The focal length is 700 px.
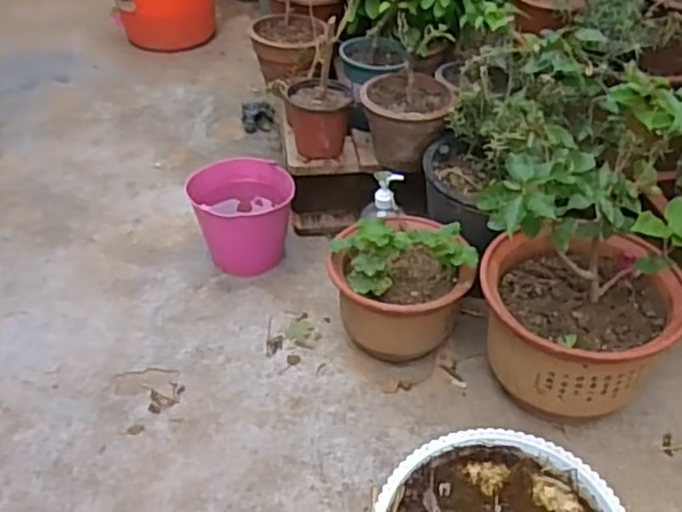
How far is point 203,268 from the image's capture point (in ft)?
4.253

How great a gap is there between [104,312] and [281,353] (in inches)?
12.57

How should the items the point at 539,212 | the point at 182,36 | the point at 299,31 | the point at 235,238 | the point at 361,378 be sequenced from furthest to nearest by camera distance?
the point at 182,36 > the point at 299,31 > the point at 235,238 > the point at 361,378 > the point at 539,212

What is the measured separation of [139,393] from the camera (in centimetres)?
107.7

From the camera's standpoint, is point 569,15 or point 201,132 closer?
point 569,15

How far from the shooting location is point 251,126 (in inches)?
67.53

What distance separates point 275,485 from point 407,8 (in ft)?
2.874

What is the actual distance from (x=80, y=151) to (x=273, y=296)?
686 millimetres

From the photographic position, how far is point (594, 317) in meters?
0.945

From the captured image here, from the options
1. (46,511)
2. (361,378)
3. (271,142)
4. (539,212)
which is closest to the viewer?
(539,212)

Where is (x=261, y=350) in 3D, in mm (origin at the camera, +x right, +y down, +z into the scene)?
(-127, 153, 1135)

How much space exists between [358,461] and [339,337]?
0.242 meters

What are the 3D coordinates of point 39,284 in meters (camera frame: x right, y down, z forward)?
(-0.535, 0.051, 1.293)

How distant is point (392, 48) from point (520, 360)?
2.314ft

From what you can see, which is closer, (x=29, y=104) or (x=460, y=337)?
(x=460, y=337)

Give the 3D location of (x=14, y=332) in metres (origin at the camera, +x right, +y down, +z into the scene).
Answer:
(-0.533, 0.126, 1.190)

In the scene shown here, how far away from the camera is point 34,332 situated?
3.880ft

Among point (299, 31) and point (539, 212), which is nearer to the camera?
point (539, 212)

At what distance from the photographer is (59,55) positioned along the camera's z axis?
2.116 metres

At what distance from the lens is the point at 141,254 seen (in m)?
1.337

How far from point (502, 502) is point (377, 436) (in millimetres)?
199

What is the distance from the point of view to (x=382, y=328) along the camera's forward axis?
101.9cm

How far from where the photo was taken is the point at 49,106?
71.62 inches
